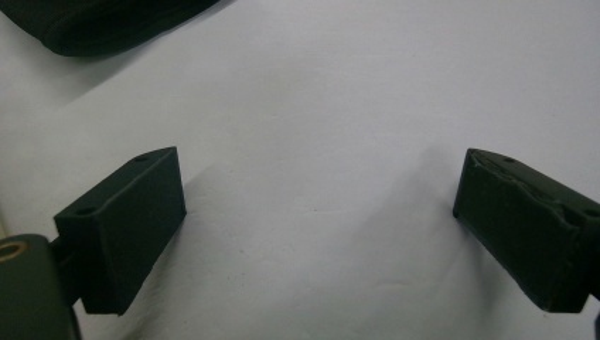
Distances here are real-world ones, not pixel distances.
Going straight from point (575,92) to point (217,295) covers 15.7 centimetres.
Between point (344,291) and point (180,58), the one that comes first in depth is point (344,291).
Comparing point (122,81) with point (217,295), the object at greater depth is point (122,81).
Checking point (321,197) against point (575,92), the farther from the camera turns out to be point (575,92).
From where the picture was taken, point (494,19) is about 14.0 centimetres away.
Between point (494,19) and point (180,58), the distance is 14.1 centimetres.
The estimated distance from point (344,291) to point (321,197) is 3.0 centimetres.
